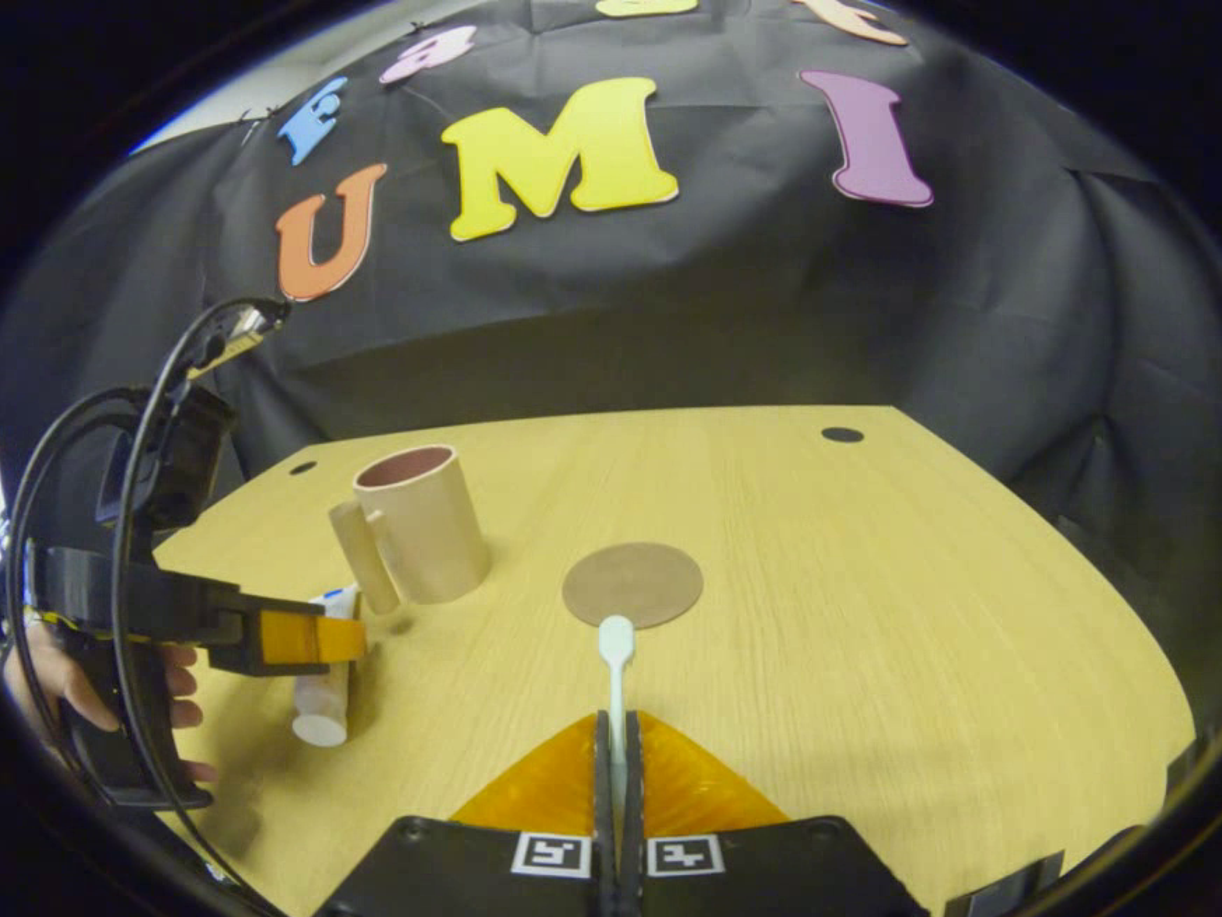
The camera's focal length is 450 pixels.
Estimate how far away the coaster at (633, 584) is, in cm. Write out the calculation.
Physical span ≈ 9.3 cm
Opposite edges: (562, 585), (703, 585)
Span in pixels = 703 − 562 = 141 px
Distance = focal length × physical span ÷ span in pixels = 450 × 9.3 ÷ 141 = 29.7 cm
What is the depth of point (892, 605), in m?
0.23
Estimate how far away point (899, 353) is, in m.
0.56
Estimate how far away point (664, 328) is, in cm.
61.7
